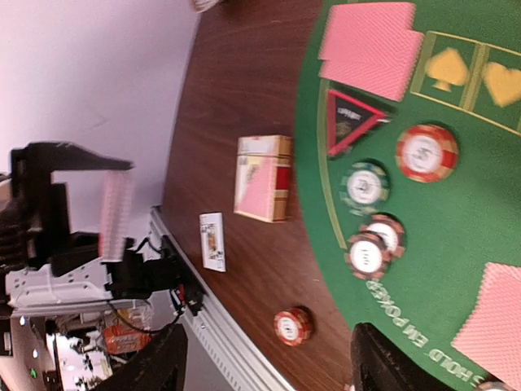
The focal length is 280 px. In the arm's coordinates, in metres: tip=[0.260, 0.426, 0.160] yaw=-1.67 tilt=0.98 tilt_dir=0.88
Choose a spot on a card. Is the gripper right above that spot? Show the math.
Card: pixel (210, 221)
Going straight down, the gripper lands at: (417, 272)
Error right in the picture ≈ -0.312 m
Error up in the picture ≈ 0.036 m
Picture right, in the arm's axes = (cos(yaw), sin(yaw)) = (cos(-1.67), sin(-1.67)) = (-0.099, -0.995)
Picture up, in the arm's axes = (-sin(yaw), cos(yaw)) = (0.995, -0.099)
Move = error right × picture right + error up × picture up = -0.312 × (-0.099, -0.995) + 0.036 × (0.995, -0.099) = (0.067, 0.307) m
Goal = tip + move = (0.260, 0.426) + (0.067, 0.307) = (0.327, 0.733) m
Length of the move = √(0.067² + 0.307²) = 0.314 m
Lined up (within 0.02 m)? 0.314 ≥ 0.02, so no
